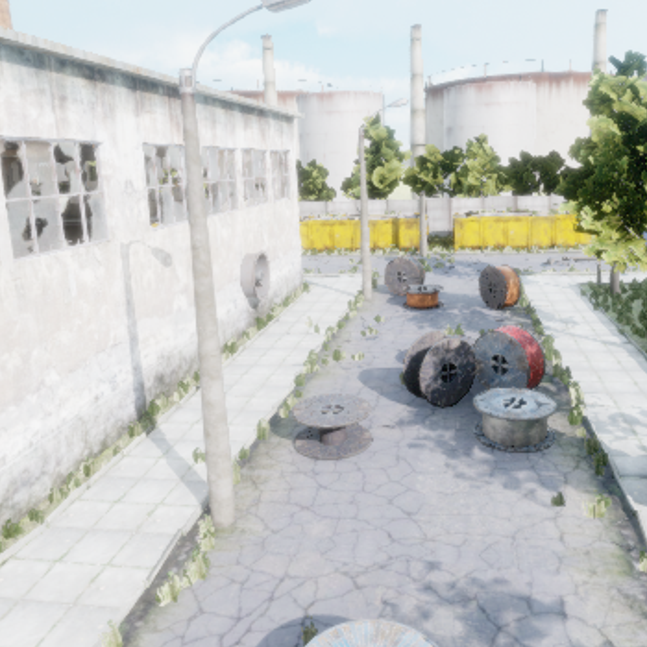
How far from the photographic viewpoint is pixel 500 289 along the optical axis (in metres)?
27.3

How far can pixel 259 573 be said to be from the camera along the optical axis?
1125cm

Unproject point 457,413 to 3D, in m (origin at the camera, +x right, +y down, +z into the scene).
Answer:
(3.91, 2.51, 17.16)

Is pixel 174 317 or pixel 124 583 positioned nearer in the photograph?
pixel 124 583

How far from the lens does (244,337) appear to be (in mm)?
25353

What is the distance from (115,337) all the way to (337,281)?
21219 millimetres

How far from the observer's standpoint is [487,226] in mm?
45405

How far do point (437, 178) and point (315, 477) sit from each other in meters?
45.5

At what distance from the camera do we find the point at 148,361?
18.4 meters

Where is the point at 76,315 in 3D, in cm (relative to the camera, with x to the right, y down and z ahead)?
(-598, -29, 1498)

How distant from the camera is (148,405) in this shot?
60.8 ft

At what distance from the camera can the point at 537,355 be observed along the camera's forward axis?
17215 mm

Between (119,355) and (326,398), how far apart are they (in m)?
5.81

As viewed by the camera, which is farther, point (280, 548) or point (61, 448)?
point (61, 448)

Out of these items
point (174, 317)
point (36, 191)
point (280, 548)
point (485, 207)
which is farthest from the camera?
point (485, 207)

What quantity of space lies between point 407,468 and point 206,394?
5.33m

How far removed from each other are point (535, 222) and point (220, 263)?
2995 cm

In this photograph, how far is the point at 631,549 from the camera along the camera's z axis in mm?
10999

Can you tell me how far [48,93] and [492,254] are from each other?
35.8m

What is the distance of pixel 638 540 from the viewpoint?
11.2m

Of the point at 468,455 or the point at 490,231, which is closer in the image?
the point at 468,455

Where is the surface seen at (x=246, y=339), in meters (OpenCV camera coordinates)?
(-3.16, 0.53, 25.51)

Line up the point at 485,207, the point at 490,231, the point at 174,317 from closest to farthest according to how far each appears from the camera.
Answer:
the point at 174,317
the point at 490,231
the point at 485,207
